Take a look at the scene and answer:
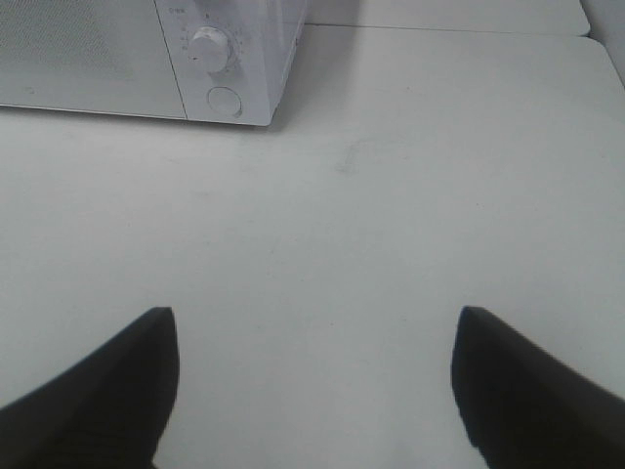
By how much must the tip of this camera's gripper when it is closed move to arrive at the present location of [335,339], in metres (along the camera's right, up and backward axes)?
(0.017, -0.064, -0.259)

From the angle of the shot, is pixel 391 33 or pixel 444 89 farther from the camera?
pixel 391 33

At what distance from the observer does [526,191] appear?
477 millimetres

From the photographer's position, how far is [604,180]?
48.5 cm

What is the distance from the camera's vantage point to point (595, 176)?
48.8cm

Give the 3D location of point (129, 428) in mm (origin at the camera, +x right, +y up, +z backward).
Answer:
(-36, -42, -97)

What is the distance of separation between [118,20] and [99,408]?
0.452 m

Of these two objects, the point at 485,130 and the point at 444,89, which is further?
the point at 444,89

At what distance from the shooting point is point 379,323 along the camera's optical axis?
0.387 meters

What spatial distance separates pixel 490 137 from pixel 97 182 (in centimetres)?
41.5

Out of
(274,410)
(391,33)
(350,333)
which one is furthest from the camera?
(391,33)

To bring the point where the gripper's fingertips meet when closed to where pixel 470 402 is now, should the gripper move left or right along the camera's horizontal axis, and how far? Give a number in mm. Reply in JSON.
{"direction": "right", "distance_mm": 35}

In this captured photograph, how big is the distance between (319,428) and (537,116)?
41.4 cm

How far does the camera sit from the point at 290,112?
0.564 m

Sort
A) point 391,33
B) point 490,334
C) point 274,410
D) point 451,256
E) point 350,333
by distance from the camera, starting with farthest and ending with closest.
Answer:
point 391,33, point 451,256, point 350,333, point 274,410, point 490,334

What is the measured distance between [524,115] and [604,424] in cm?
53.6

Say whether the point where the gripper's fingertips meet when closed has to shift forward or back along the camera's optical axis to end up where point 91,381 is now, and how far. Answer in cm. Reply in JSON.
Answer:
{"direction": "back", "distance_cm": 3.9}

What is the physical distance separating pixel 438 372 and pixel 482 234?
0.144m

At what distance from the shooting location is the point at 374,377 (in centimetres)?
35.9

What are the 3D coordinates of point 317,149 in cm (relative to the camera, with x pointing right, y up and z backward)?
(0.5, 7.2, -52.3)

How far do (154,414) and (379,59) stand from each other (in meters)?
0.589

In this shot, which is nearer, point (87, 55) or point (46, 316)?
point (46, 316)

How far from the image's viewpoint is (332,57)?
2.092ft

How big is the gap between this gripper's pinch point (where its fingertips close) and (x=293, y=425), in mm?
246

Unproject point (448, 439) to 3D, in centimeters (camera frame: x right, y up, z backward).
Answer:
(9.1, -14.9, -33.0)

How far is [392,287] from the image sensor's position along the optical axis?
409 mm

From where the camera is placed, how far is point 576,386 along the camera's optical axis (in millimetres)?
85
